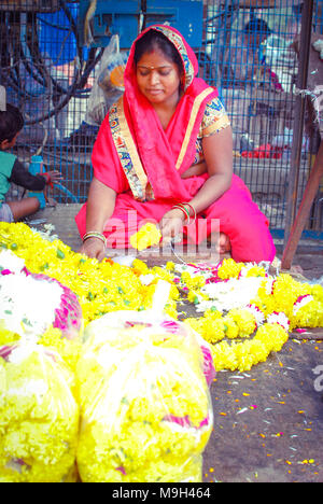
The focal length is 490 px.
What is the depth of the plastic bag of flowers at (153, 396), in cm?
102.1
